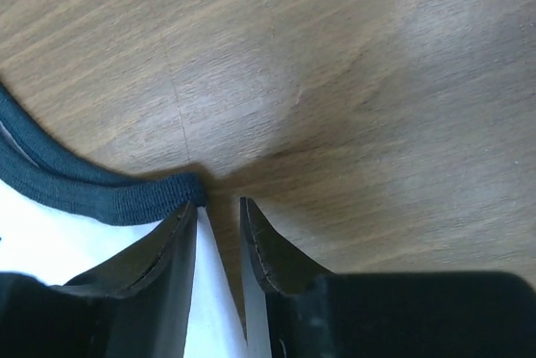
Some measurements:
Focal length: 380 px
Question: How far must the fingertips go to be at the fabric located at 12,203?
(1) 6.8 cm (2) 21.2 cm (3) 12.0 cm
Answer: 3

